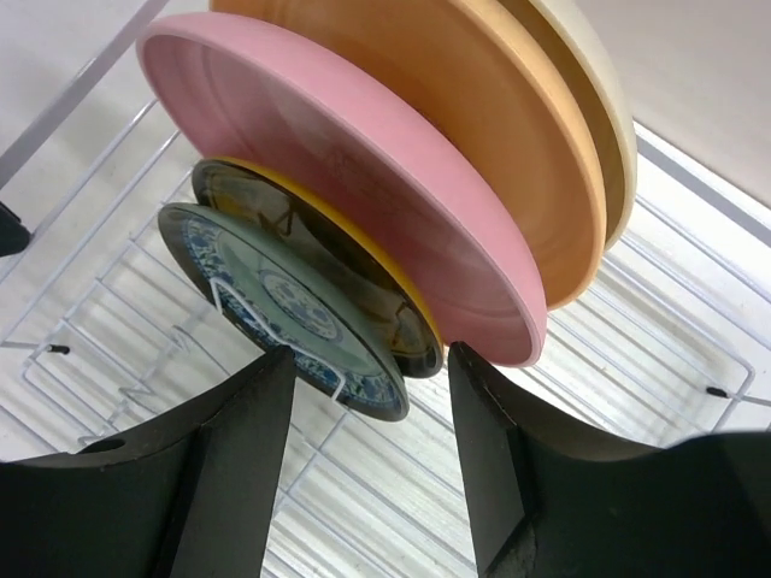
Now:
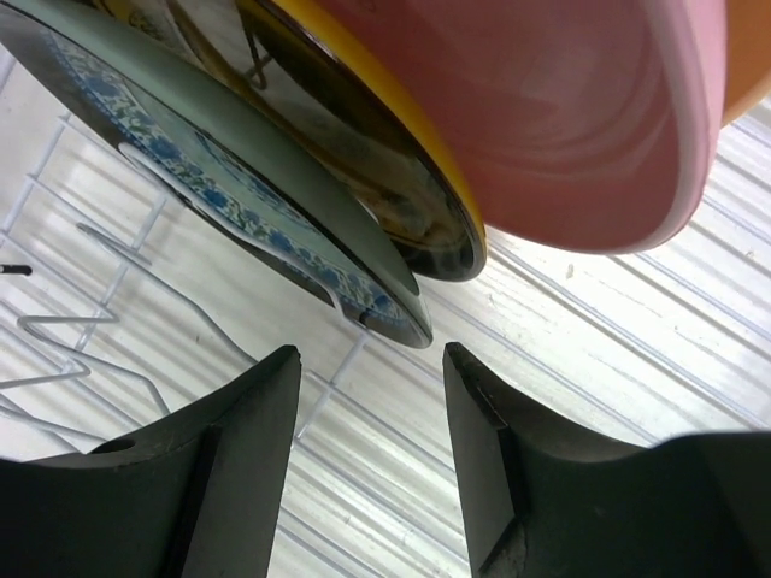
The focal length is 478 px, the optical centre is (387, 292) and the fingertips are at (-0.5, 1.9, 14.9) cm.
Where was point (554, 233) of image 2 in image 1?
[483, 349]
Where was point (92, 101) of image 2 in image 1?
[186, 248]
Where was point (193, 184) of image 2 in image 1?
[235, 303]
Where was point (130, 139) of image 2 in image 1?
[202, 270]
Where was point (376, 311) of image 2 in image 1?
[360, 396]
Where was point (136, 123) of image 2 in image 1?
[210, 262]
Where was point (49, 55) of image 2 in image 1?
[178, 228]
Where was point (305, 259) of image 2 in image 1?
[311, 357]
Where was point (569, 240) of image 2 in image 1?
[492, 355]
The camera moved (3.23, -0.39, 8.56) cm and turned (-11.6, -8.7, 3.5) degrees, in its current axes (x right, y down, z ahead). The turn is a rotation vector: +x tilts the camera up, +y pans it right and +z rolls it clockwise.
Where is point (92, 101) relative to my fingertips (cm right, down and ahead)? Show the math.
Same point in image 1: (186, 248)
Lens distortion: small
Without the rotation = (186, 248) rotated by (11.6, 8.7, -3.5) degrees = (256, 162)
Shift in x = 256 - 92 = 164 px
Pixels from centre = 256 - 387 = -131 px
Depth = (focal length · move right - pixels from centre · move ahead) / shift = (478 · 3.23 - (-131) · 8.56) / 164 = (1543.94 - (-1121.36)) / 164 = 2665.3 / 164 = 16.3 cm
Right of the camera ≈ -10.3 cm
Down from the camera ≈ -6.6 cm
Offset = (right, down, depth) - fingertips = (-10.3, -6.6, 16.3) - (-0.5, 1.9, 14.9) = (-9.8, -8.5, 1.4) cm
Between the fingers? no
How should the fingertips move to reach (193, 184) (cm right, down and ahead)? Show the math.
Same point in image 1: (235, 303)
Lens distortion: small
Without the rotation = (235, 303) rotated by (11.6, 8.7, -3.5) degrees = (308, 213)
Shift in x = 308 - 193 = 115 px
Pixels from centre = 308 - 387 = -79 px
Depth = (focal length · move right - pixels from centre · move ahead) / shift = (478 · 3.23 - (-79) · 8.56) / 115 = (1543.94 - (-676.24)) / 115 = 2220.18 / 115 = 19.3 cm
Right of the camera = (x - centre x) · depth / focal length = (193 - 387) · 19.3 / 478 = -7.8 cm
Down from the camera = (y - centre y) · depth / focal length = (184 - 292) · 19.3 / 478 = -4.4 cm
Offset = (right, down, depth) - fingertips = (-7.8, -4.4, 19.3) - (-0.5, 1.9, 14.9) = (-7.3, -6.3, 4.4) cm
Between the fingers? no
